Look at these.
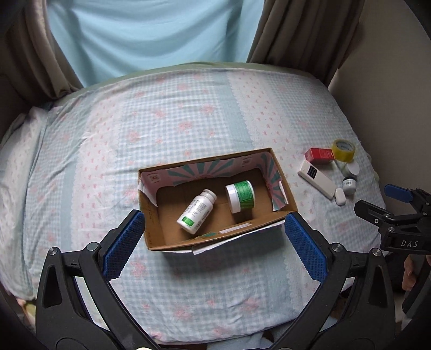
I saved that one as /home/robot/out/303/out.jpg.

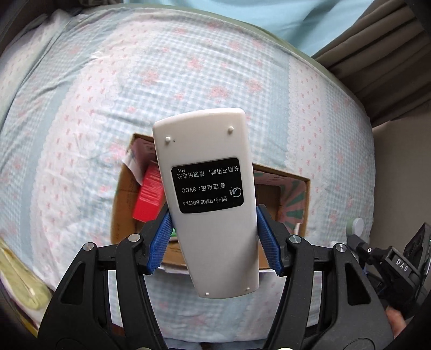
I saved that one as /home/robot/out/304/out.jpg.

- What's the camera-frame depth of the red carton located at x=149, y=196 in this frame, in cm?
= 24.8
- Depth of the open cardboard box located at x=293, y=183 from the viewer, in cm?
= 29.1
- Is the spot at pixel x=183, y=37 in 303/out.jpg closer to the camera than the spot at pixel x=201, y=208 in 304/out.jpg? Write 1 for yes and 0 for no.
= 0
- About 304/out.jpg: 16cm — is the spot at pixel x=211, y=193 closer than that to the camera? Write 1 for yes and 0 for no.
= 1
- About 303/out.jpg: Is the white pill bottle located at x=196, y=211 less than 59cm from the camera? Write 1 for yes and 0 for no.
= 1
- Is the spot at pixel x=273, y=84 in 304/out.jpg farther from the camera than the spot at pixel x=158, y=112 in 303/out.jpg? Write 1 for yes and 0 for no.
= 0
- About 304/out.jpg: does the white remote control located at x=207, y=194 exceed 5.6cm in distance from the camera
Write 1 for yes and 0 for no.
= 1
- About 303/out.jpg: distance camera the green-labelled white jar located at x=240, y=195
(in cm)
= 34.6
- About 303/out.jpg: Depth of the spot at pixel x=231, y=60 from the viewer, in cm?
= 81.1
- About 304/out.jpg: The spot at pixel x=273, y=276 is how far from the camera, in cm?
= 31.6
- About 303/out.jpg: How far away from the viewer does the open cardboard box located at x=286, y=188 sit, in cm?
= 33.7
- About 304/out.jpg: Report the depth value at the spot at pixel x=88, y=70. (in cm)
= 27.9
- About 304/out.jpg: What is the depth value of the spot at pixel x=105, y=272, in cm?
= 6.0
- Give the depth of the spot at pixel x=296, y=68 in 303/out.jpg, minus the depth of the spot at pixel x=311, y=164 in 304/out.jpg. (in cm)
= 35.0
